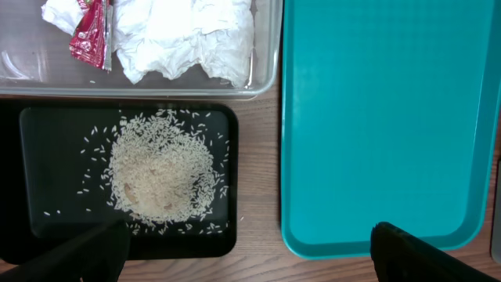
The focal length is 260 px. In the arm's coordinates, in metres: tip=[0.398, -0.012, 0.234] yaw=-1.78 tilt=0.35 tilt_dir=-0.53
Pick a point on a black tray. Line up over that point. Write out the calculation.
Black tray: at (34, 232)
Spot straight below the gripper: (229, 144)
Gap right in the image ≈ -0.249 m
Gap up in the image ≈ -0.111 m
Image right, in the arm's axes = (cos(yaw), sin(yaw)) = (cos(-1.78), sin(-1.78)) = (-0.208, -0.978)
Image up, in the arm's axes = (-sin(yaw), cos(yaw)) = (0.978, -0.208)
Move = gap right × image right + gap up × image up = -0.249 × (-0.208, -0.978) + (-0.111) × (0.978, -0.208) = (-0.057, 0.267) m
Goal = tip + move = (0.398, -0.012) + (-0.057, 0.267) = (0.341, 0.255) m
Length of the move = √((-0.057)² + 0.267²) = 0.273 m
Lined up already (within 0.02 m)? 0.273 ≥ 0.02, so no
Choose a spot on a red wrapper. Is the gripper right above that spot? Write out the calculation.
Red wrapper: at (91, 40)
Spot straight below the gripper: (229, 144)
Gap right in the image ≈ -0.139 m
Gap up in the image ≈ 0.113 m
Image right, in the arm's axes = (cos(yaw), sin(yaw)) = (cos(-1.78), sin(-1.78)) = (-0.208, -0.978)
Image up, in the arm's axes = (-sin(yaw), cos(yaw)) = (0.978, -0.208)
Move = gap right × image right + gap up × image up = -0.139 × (-0.208, -0.978) + 0.113 × (0.978, -0.208) = (0.139, 0.112) m
Goal = tip + move = (0.398, -0.012) + (0.139, 0.112) = (0.537, 0.100) m
Length of the move = √(0.139² + 0.112²) = 0.179 m
Lined up (within 0.02 m)? 0.179 ≥ 0.02, so no
